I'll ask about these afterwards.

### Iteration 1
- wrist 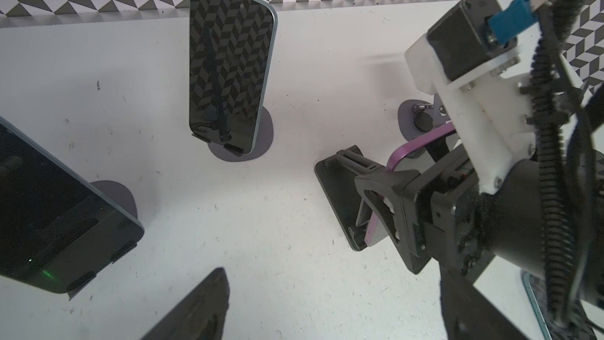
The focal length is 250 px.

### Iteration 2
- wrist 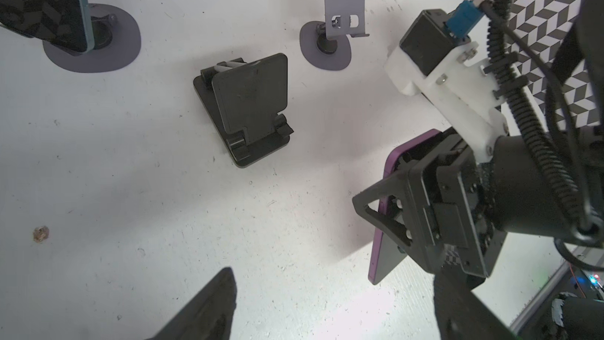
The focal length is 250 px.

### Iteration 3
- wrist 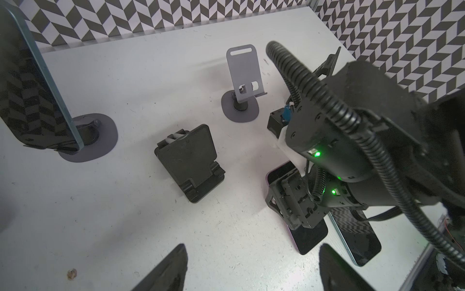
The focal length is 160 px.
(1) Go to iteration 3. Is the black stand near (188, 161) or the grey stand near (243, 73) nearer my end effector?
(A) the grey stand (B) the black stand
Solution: B
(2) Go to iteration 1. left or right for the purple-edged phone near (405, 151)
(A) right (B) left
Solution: A
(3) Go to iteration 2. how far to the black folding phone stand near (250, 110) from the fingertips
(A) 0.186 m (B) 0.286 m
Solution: A
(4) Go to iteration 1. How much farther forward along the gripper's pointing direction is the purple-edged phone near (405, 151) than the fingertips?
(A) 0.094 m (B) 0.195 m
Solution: A
